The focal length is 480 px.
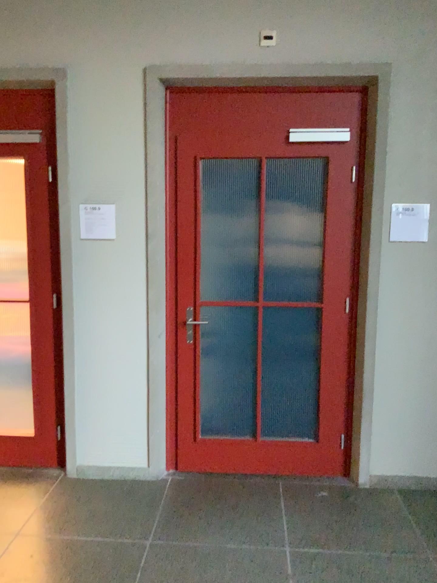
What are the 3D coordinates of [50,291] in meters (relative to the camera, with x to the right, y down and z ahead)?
(-1.05, 0.04, 3.05)

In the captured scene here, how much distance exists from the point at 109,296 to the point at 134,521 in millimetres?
1269

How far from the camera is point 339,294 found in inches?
115

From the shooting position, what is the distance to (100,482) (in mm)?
2994

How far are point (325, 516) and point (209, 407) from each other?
3.00 feet

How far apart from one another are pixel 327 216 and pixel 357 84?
755 millimetres

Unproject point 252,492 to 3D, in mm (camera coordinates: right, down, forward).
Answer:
(210, 1236, 2900)

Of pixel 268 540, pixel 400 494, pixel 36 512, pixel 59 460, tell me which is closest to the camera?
pixel 268 540

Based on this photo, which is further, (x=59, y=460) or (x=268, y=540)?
(x=59, y=460)

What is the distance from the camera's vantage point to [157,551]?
7.76ft

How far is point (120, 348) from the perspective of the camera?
2980 millimetres

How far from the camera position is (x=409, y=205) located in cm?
277

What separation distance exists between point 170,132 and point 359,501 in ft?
7.96

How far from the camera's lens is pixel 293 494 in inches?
113

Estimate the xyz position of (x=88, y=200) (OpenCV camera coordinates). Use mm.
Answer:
(-768, -505, 2891)

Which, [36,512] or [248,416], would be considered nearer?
[36,512]

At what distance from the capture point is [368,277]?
9.34ft

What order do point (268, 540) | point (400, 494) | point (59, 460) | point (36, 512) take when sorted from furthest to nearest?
point (59, 460)
point (400, 494)
point (36, 512)
point (268, 540)

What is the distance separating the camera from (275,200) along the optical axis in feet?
9.59

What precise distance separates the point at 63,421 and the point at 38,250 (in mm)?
1090

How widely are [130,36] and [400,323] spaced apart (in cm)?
228

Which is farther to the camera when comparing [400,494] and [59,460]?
[59,460]

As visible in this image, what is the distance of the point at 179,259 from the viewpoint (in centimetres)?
295
